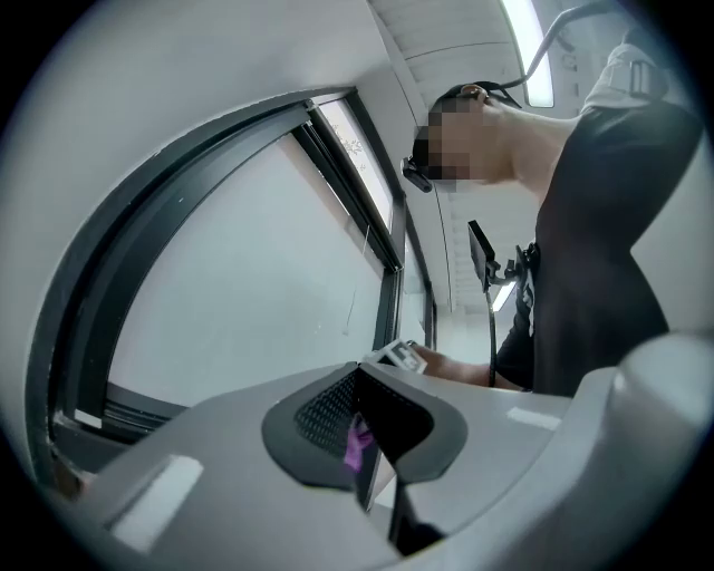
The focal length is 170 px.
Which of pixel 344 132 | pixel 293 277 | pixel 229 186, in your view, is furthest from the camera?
pixel 344 132

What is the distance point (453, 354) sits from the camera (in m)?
2.18

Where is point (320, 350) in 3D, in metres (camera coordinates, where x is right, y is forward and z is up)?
(-0.106, 0.466, -0.197)

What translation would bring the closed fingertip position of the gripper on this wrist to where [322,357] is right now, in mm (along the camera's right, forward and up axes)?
(-109, 361, -167)

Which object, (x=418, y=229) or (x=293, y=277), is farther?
(x=418, y=229)

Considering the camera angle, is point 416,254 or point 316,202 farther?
point 416,254

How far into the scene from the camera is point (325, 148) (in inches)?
17.34

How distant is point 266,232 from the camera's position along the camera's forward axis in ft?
1.13

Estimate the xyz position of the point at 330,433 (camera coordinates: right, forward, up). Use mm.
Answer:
(-14, 72, -80)

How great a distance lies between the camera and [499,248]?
151.9cm

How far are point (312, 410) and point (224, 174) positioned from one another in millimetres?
318

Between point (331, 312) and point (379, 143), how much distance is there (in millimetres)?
1139

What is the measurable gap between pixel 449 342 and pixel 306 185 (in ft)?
8.73

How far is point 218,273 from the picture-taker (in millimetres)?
251

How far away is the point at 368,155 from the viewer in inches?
35.86

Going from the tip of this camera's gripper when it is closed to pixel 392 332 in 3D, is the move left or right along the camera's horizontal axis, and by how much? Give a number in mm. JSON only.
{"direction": "right", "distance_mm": 147}

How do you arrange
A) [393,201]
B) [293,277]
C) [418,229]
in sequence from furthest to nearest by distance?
[418,229]
[393,201]
[293,277]

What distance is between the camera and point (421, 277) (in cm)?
183.2

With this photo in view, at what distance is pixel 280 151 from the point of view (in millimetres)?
370

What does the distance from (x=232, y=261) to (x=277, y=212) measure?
0.549ft

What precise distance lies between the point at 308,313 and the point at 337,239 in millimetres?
279

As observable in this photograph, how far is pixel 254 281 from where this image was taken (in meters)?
0.32

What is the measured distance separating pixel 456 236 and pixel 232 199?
1813 mm

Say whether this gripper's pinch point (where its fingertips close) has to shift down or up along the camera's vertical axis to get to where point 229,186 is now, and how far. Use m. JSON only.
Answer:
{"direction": "up", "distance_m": 0.247}

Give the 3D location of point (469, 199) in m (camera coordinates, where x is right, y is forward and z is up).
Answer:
(0.950, 1.188, 0.718)

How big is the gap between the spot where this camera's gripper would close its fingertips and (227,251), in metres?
0.32
